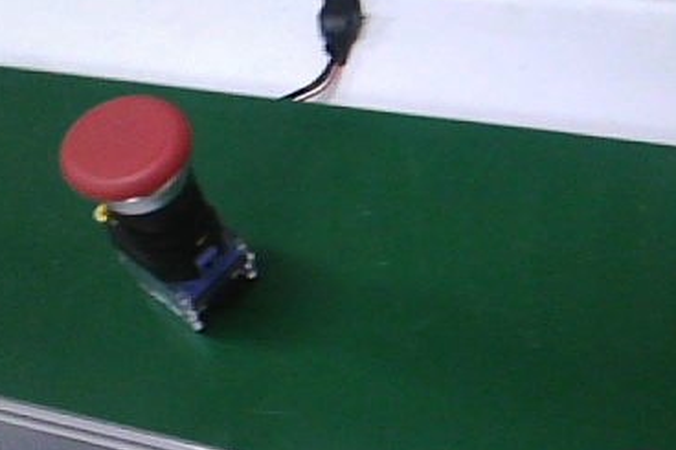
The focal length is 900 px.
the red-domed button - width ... 3 cm
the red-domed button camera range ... 24 cm
